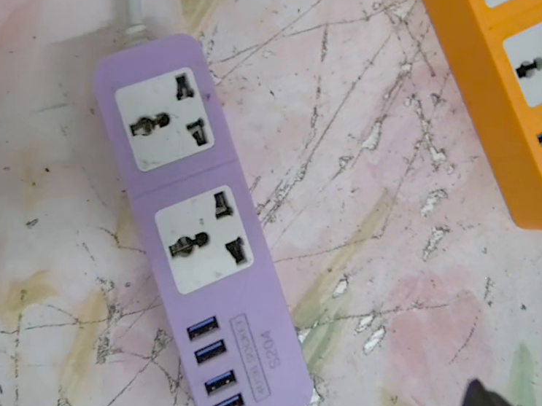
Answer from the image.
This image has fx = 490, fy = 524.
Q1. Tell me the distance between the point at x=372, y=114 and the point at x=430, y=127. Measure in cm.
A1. 3.3 centimeters

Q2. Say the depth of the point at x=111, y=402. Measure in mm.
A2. 224 millimeters

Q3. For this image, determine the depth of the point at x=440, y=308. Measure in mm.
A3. 269 millimeters

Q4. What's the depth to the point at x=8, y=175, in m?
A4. 0.210 meters

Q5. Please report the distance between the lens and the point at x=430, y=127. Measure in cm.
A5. 26.7 centimeters

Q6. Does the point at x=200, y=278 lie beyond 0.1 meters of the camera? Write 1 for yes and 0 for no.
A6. 1

